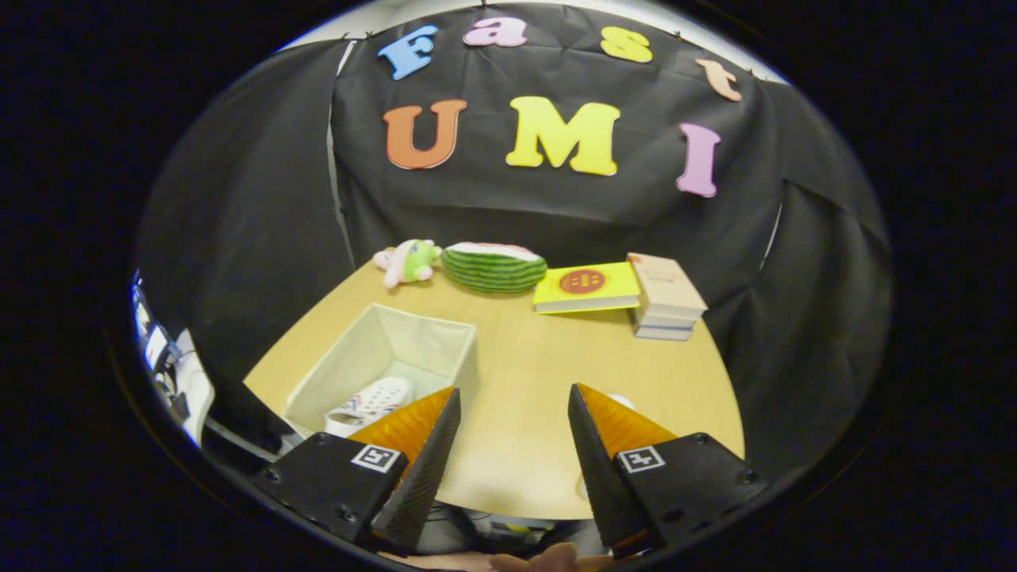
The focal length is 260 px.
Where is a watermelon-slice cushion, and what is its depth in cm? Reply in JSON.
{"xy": [493, 268], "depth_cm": 63.6}
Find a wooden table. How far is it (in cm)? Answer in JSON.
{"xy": [556, 373], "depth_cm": 48.6}
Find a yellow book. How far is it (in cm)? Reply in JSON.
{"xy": [586, 287], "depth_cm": 63.3}
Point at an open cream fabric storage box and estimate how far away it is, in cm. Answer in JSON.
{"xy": [446, 329], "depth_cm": 36.1}
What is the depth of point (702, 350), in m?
0.53
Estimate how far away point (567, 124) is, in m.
0.61
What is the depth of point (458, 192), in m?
0.78
